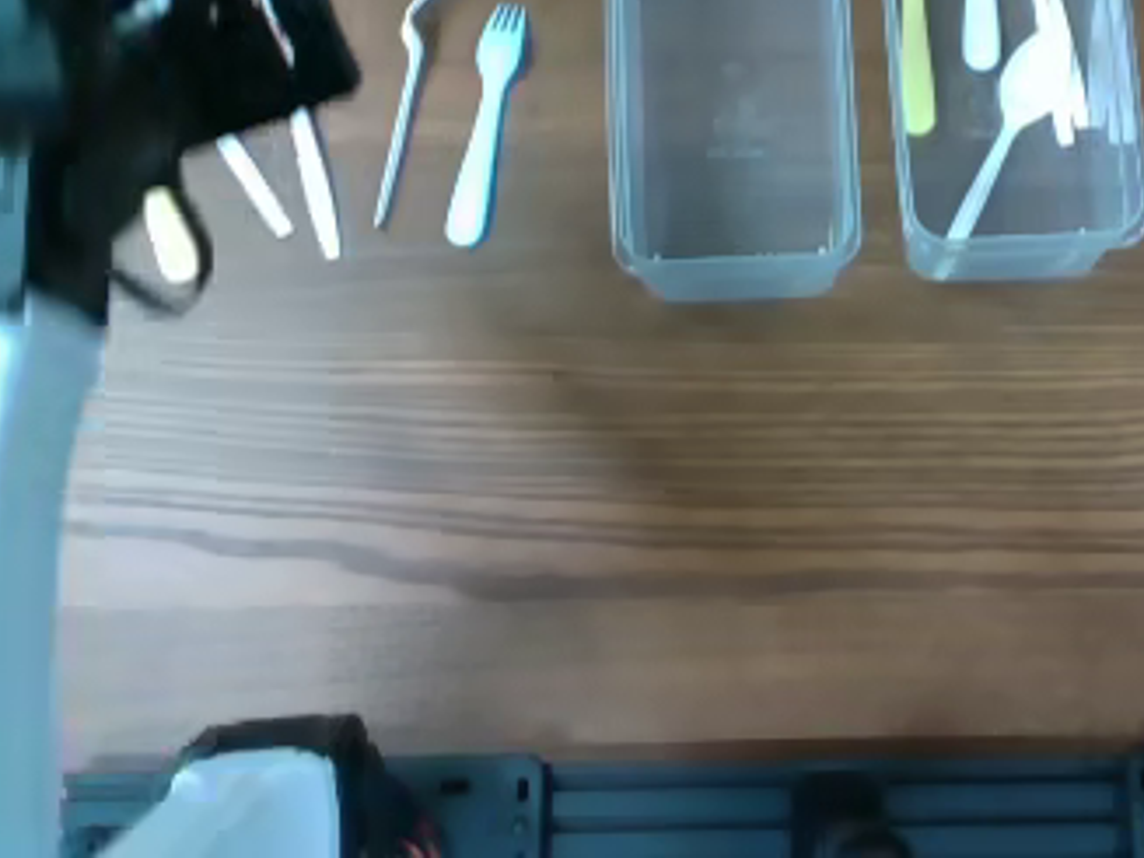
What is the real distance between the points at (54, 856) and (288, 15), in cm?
31.6
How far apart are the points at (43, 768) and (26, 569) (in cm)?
5.4
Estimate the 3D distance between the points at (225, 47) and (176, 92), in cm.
4.2
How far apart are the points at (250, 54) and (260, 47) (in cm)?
0.5
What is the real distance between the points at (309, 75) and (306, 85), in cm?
0.5
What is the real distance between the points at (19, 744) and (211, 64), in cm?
27.3
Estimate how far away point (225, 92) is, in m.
0.61
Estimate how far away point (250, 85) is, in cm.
60.8
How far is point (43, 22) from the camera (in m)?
0.47
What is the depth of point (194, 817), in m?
0.61
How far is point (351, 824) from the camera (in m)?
0.69
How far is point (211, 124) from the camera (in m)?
0.61
